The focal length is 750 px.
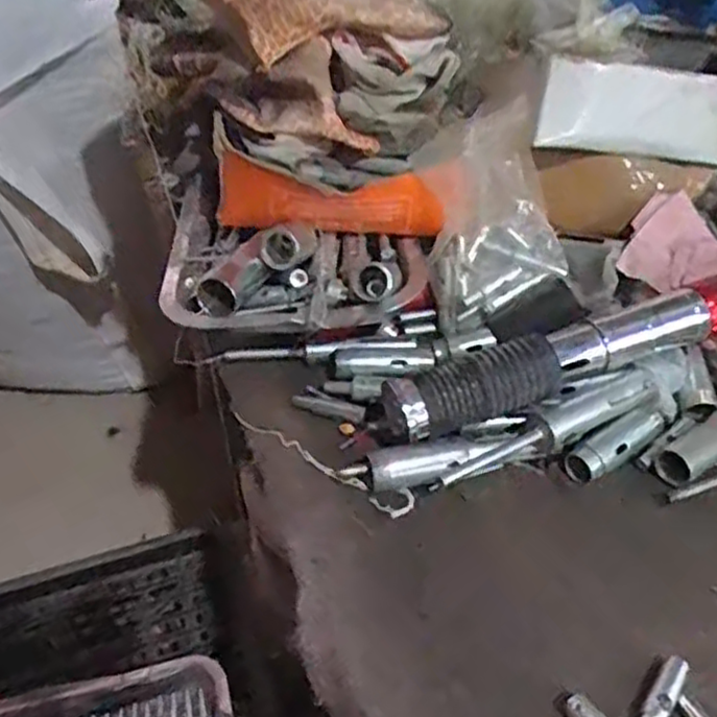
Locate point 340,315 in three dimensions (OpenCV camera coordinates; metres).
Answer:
(-0.012, -0.029, 0.506)

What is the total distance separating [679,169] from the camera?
1.892 ft

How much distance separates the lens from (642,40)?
0.586 metres

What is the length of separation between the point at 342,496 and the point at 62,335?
0.899m

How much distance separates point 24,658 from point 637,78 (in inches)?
30.57

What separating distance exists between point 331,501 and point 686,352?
0.257 meters

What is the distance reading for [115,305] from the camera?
3.735 ft

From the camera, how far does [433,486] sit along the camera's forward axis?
1.496 ft

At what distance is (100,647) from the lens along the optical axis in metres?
0.769

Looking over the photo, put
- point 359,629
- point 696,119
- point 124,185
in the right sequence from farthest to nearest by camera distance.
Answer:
point 124,185
point 696,119
point 359,629

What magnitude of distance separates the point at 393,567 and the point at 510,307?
0.209 meters

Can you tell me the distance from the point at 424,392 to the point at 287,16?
0.892 ft

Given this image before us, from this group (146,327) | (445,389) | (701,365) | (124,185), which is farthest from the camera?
(146,327)

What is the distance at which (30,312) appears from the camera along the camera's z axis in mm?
1156

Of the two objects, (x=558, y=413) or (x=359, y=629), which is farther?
(x=558, y=413)

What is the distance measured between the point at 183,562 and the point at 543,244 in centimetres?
50.5

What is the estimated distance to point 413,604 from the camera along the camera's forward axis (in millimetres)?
402

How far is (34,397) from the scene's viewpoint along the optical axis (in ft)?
4.604

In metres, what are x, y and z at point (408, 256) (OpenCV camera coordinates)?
(0.036, -0.073, 0.538)

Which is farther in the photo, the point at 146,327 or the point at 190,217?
the point at 146,327

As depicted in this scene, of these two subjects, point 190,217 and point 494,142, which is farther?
point 190,217

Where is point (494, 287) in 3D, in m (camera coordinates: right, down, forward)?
(0.096, -0.050, 0.536)

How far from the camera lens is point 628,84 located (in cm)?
56.4
